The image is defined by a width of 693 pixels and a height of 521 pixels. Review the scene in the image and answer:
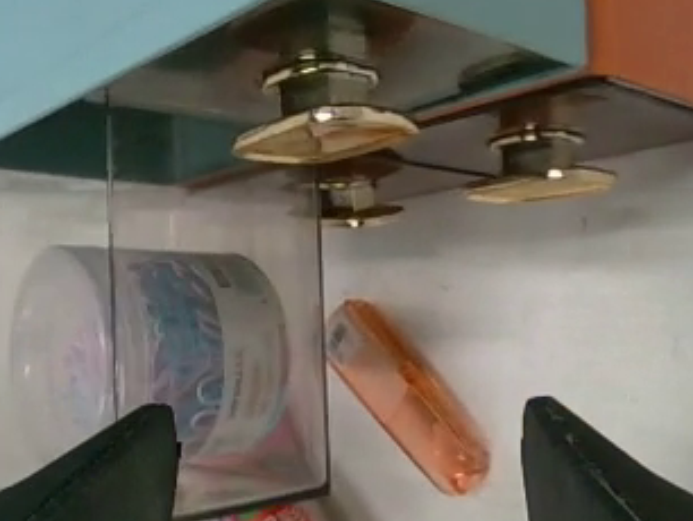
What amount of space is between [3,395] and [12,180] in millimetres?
61

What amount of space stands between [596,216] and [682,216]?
0.028m

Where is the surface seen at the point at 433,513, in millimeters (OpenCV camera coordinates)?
(30, 87, 305)

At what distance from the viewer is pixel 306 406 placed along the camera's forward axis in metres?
0.226

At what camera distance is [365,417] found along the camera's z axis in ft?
1.097

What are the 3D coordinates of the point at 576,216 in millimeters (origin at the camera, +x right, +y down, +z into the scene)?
(69, -13, 267)

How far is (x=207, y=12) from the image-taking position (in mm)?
149

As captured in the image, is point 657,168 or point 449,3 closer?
point 449,3

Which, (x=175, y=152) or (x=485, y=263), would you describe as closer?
(x=175, y=152)

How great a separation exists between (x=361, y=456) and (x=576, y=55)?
203mm

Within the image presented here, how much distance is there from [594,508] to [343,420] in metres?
0.253

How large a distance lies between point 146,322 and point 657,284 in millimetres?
139

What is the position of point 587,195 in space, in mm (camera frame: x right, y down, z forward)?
(72, -19, 264)

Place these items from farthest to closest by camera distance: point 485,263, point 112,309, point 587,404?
point 485,263
point 587,404
point 112,309

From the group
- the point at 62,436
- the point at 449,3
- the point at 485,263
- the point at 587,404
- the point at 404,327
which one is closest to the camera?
the point at 449,3

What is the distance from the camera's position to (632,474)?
10.3 centimetres

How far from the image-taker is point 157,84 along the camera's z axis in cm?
18.3

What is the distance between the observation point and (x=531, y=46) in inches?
6.38

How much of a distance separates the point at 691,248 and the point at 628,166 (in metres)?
0.031

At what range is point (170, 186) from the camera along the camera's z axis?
20.5cm

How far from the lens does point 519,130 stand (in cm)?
21.6

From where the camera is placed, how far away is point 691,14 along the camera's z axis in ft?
0.658

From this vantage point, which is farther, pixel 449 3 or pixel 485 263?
pixel 485 263
